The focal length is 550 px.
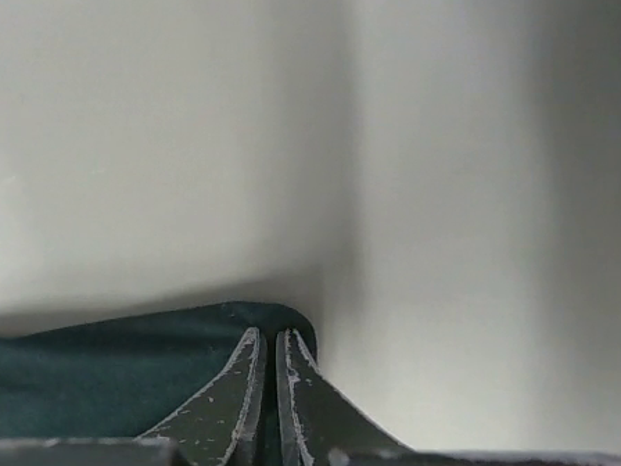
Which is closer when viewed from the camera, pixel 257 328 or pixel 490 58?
pixel 490 58

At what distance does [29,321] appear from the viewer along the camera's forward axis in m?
0.165

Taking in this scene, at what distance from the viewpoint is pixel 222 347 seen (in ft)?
0.534

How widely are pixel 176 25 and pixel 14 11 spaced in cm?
4.2

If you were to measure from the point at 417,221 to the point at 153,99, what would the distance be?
0.076m

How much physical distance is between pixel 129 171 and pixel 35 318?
5.9 centimetres

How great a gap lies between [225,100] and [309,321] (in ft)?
0.217

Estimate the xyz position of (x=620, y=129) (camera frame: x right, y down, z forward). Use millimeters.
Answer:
(75, -25, 136)

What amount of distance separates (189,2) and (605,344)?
0.473 feet

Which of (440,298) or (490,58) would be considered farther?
(440,298)

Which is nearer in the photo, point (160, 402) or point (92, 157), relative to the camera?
point (92, 157)

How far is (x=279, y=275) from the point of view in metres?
0.154

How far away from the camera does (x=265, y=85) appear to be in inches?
5.43

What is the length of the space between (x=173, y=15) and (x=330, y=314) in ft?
0.292

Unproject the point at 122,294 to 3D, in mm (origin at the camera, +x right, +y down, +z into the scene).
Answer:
(-56, 19, 160)

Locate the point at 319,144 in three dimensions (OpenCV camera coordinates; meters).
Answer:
(0.002, -0.023, 0.142)

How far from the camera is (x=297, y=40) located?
13.4cm

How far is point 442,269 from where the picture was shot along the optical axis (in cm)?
15.1

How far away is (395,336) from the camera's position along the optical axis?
15.8cm

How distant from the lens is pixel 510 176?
5.56 inches

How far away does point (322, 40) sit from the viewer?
0.134 metres
